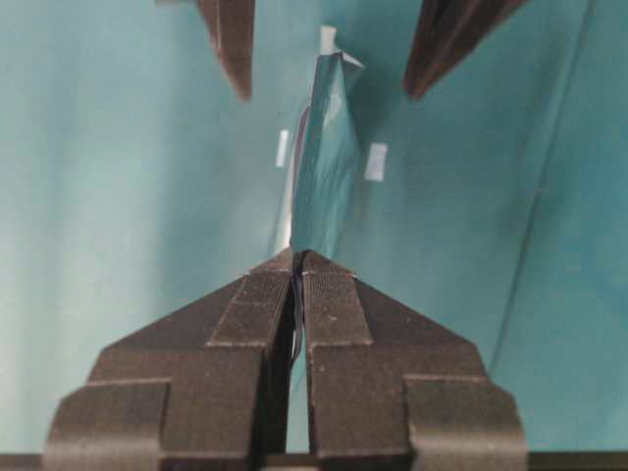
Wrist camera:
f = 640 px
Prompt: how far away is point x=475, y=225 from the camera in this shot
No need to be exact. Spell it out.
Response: Thirty-three centimetres

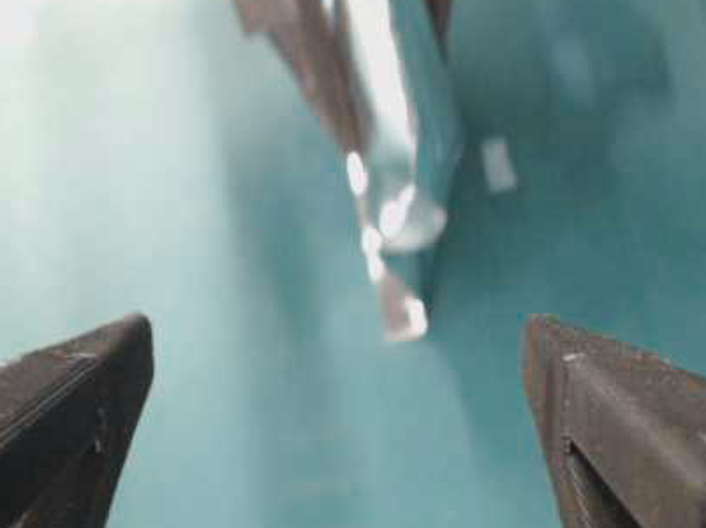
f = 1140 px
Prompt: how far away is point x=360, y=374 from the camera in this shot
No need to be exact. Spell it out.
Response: Thirty-eight centimetres

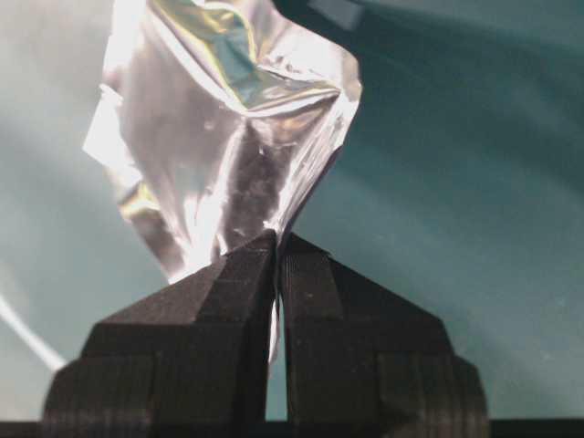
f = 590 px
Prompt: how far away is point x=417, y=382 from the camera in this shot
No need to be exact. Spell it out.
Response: Eight centimetres

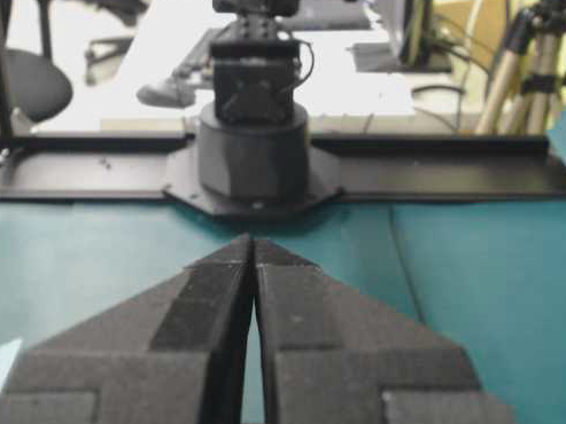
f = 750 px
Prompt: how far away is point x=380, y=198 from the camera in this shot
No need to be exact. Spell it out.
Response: Seventy-two centimetres

